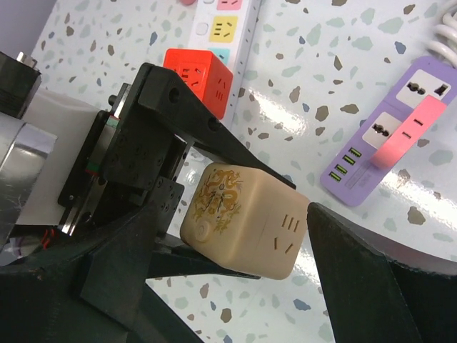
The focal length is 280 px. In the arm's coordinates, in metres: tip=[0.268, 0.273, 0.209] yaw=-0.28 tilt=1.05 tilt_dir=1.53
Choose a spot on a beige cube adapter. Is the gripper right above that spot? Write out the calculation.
Beige cube adapter: at (245, 221)
Where the gripper would land: (233, 209)
Error right in the image ≈ 0.007 m
Error up in the image ≈ -0.006 m
Image right, in the arm's axes = (cos(yaw), sin(yaw)) = (cos(-0.28), sin(-0.28)) = (0.961, -0.276)
Image up, in the arm's axes = (-sin(yaw), cos(yaw)) = (0.276, 0.961)
Move = error right × image right + error up × image up = 0.007 × (0.961, -0.276) + (-0.006) × (0.276, 0.961) = (0.005, -0.008) m
New position = tip + move = (0.268, 0.273) + (0.005, -0.008) = (0.273, 0.265) m
Length of the move = √(0.005² + (-0.008)²) = 0.009 m
Lined up (within 0.02 m)? 0.009 < 0.02, so yes
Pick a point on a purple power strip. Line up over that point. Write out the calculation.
Purple power strip: at (362, 176)
Where the gripper would land: (233, 209)
Error right in the image ≈ 0.073 m
Error up in the image ≈ 0.033 m
Image right, in the arm's axes = (cos(yaw), sin(yaw)) = (cos(-0.28), sin(-0.28)) = (0.961, -0.276)
Image up, in the arm's axes = (-sin(yaw), cos(yaw)) = (0.276, 0.961)
Move = error right × image right + error up × image up = 0.073 × (0.961, -0.276) + 0.033 × (0.276, 0.961) = (0.079, 0.012) m
New position = tip + move = (0.268, 0.273) + (0.079, 0.012) = (0.347, 0.285) m
Length of the move = √(0.079² + 0.012²) = 0.080 m
Already lined up (within 0.02 m)? 0.080 ≥ 0.02, so no
